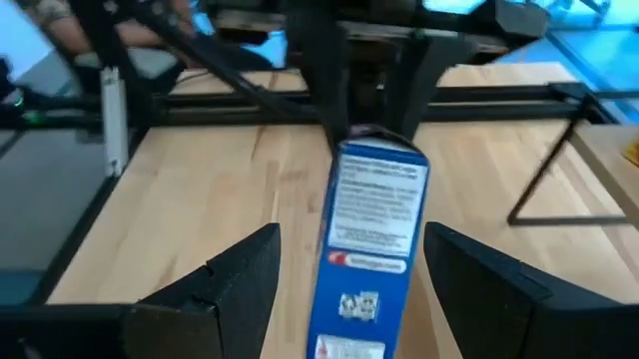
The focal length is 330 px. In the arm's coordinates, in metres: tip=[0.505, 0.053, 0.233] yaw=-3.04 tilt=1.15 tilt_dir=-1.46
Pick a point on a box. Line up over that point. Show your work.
Box: pixel (368, 229)
Spot straight below the gripper: (352, 297)
Error right in the picture: about 0.008 m
Error up in the picture: about 0.020 m
Picture right, in the arm's axes = (cos(yaw), sin(yaw)) = (cos(-3.04), sin(-3.04)) = (-0.995, -0.101)
Picture up, in the arm's axes = (-sin(yaw), cos(yaw)) = (0.101, -0.995)
Move = error right * picture right + error up * picture up = 0.008 * (-0.995, -0.101) + 0.020 * (0.101, -0.995) = (-0.006, -0.021) m
Target = tip + move = (0.505, 0.053) + (-0.006, -0.021) = (0.499, 0.032) m
Length of the move = sqrt((-0.006)^2 + (-0.021)^2) = 0.022 m
Lined up before the move (within 0.02 m)? 0.022 >= 0.02, so no
